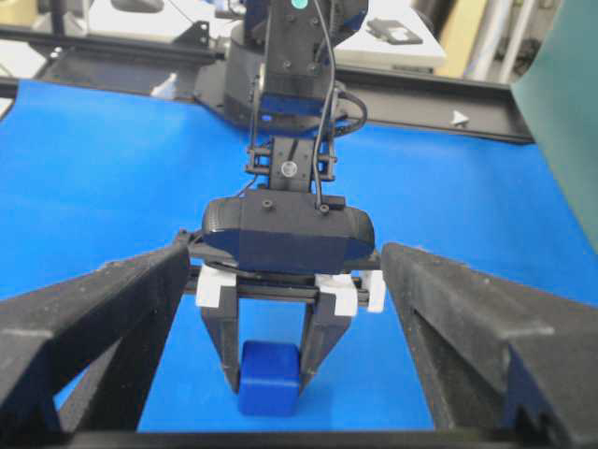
Prompt: Determine whether the block seen at 269,379 is positioned at a distance of less than 200 millimeters from the camera. Format: JSON
Response: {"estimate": false}

Prompt: Determine whether the spot at pixel 434,267 is positioned at a distance of less than 200 millimeters from the camera. Format: JSON
Response: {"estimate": true}

Prompt: Determine whether the spot at pixel 75,227 is positioned at a distance of less than 880 millimeters from the camera. Format: JSON
Response: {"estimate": true}

